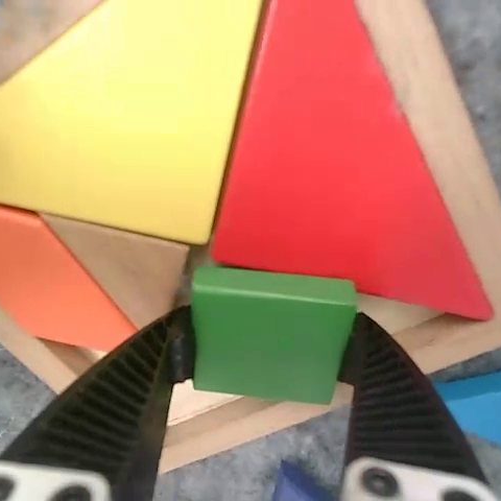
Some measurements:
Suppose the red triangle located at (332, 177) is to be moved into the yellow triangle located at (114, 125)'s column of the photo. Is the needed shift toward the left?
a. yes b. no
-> a
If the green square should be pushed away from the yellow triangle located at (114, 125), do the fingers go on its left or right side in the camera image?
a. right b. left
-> b
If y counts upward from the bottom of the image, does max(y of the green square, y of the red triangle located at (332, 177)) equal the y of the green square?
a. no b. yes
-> a
